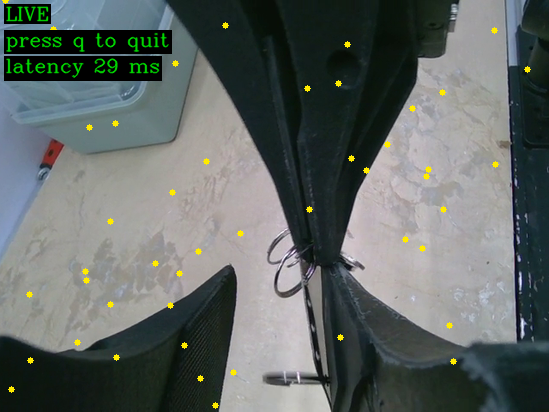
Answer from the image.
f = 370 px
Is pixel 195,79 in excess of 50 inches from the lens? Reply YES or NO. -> NO.
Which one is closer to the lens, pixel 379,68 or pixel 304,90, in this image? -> Pixel 304,90.
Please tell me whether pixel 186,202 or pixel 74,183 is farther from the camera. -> Pixel 74,183.
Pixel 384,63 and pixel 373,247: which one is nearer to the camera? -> Pixel 384,63.
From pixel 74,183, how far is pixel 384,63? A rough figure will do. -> 25 inches.
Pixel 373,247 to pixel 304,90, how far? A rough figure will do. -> 14 inches.
